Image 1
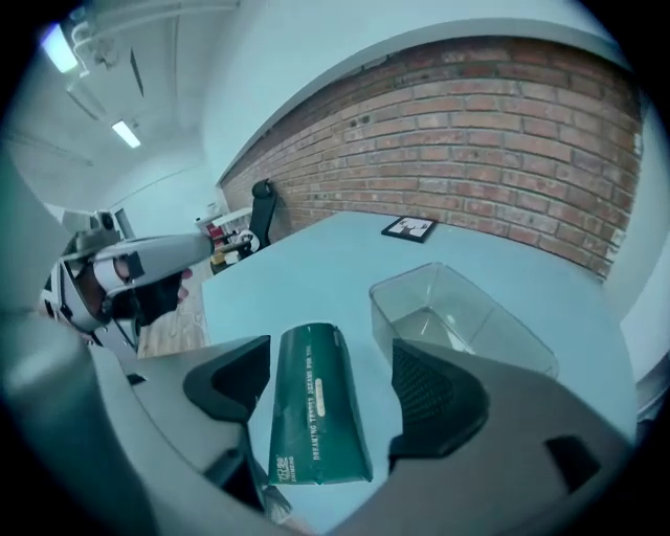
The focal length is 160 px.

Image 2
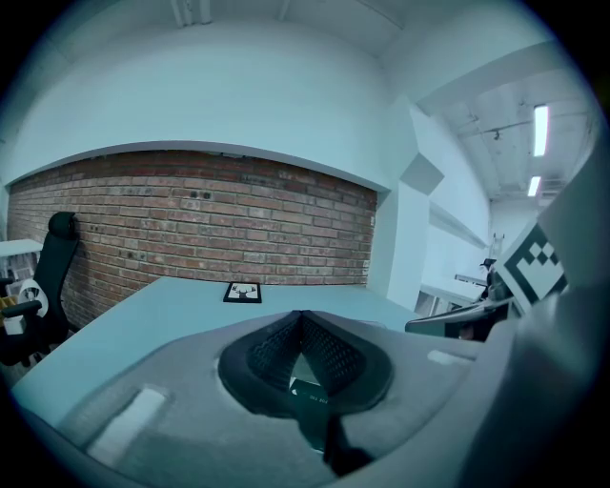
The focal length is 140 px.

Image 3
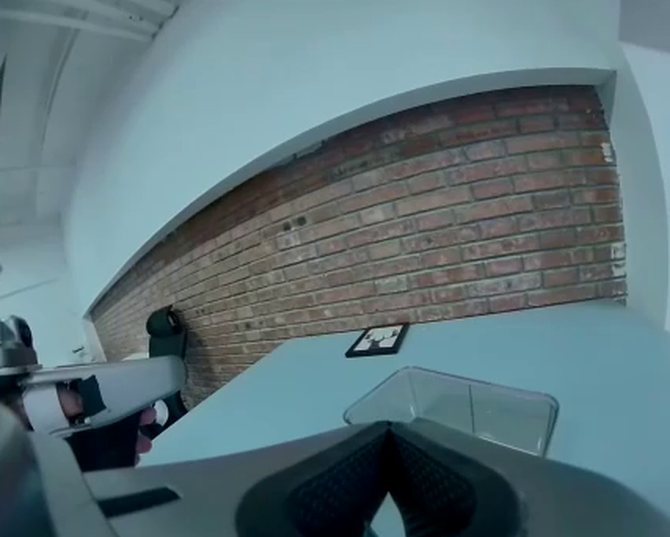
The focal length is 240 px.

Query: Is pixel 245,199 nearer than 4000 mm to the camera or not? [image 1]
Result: Yes
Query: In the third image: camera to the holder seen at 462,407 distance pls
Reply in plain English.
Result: I'd say 244 mm.
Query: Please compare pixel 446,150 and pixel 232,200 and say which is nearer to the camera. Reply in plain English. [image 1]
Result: Looks like pixel 446,150.
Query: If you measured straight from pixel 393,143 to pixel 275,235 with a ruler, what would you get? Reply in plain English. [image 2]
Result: ~1002 mm
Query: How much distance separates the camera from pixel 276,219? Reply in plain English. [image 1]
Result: Roughly 1687 mm from the viewpoint.
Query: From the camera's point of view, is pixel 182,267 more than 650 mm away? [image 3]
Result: Yes
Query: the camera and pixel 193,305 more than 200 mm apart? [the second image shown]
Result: Yes
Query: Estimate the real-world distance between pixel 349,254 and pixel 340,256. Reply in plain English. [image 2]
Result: They're about 67 mm apart.
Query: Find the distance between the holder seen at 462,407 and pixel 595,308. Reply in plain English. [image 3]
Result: Around 598 mm.
